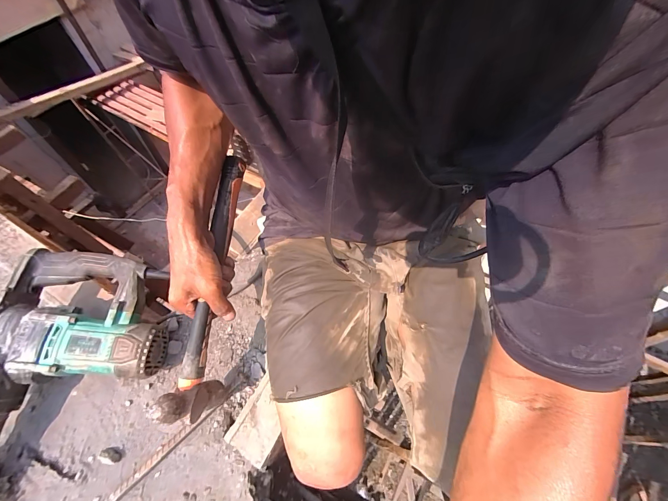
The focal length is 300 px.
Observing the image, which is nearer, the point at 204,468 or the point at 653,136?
the point at 653,136

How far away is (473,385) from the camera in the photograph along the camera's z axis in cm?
40.3

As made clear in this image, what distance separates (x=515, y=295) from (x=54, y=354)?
1.836ft

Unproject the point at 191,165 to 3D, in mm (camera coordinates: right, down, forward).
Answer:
(-183, -109, 381)

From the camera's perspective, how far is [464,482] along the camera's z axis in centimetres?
21.4

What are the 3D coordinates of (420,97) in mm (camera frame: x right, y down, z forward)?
(53, -93, 181)

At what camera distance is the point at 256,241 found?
67.9cm

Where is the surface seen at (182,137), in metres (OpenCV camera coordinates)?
(-0.194, -0.145, 0.382)

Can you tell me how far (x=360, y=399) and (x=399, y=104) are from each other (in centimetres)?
36.8

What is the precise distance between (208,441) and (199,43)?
0.49 m

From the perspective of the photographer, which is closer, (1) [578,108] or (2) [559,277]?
(1) [578,108]

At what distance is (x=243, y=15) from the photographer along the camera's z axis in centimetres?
18.3

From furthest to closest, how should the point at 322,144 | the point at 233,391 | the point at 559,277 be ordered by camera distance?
1. the point at 233,391
2. the point at 322,144
3. the point at 559,277

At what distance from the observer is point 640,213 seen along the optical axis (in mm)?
130

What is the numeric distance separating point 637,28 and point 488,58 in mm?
53

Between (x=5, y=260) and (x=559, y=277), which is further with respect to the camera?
(x=5, y=260)

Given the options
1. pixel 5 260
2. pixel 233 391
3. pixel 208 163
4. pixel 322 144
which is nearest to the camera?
pixel 322 144

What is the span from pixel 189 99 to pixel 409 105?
322 millimetres

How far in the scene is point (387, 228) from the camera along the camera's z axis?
1.301 feet

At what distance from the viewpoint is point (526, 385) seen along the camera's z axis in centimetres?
19.6

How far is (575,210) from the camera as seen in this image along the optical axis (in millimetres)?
142

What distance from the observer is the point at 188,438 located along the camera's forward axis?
0.44 metres

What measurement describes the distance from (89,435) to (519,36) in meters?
0.66
